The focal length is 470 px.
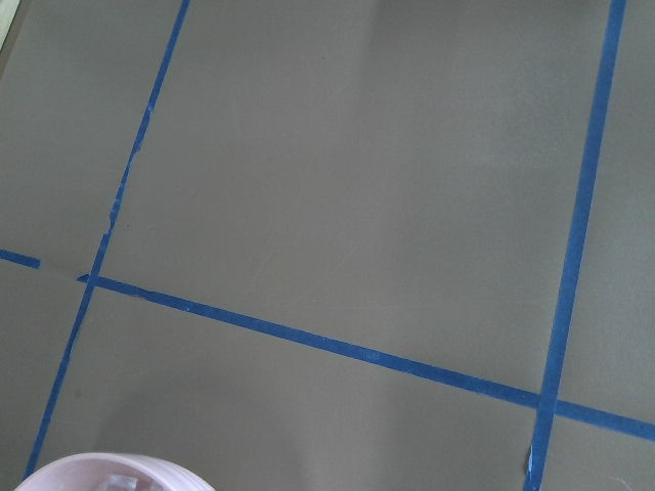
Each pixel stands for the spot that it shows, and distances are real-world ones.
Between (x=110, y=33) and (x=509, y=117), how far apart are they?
0.430 m

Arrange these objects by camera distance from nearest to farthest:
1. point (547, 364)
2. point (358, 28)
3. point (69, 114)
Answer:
1. point (547, 364)
2. point (358, 28)
3. point (69, 114)

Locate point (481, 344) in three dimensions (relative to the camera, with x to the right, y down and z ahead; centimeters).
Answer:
(10.7, 7.0, 33.2)

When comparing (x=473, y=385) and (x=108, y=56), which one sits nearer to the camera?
(x=473, y=385)

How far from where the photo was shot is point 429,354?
0.341 m

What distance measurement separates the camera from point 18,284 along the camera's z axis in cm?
47.8

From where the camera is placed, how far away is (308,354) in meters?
0.369

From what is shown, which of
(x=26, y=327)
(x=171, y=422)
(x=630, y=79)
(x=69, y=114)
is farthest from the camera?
(x=69, y=114)

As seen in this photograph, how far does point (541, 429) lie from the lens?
30.9 cm

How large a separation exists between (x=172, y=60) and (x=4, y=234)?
0.256m

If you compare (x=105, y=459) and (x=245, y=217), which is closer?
(x=105, y=459)

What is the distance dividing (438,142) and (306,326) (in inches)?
7.06

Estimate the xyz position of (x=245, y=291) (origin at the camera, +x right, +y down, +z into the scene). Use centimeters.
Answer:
(-7.0, 4.0, 39.8)

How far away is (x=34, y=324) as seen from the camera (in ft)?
1.509

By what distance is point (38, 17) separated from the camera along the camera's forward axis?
56.3 cm

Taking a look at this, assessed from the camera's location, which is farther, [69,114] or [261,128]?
[69,114]

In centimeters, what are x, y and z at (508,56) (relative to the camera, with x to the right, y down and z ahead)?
(14.1, -14.7, 37.2)

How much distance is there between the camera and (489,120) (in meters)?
0.366

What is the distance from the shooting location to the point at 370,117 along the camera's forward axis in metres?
0.397

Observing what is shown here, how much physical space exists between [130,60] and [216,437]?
38.7 centimetres

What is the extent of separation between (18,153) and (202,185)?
0.245 meters

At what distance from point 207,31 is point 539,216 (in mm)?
361

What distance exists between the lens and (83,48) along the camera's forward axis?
0.526m
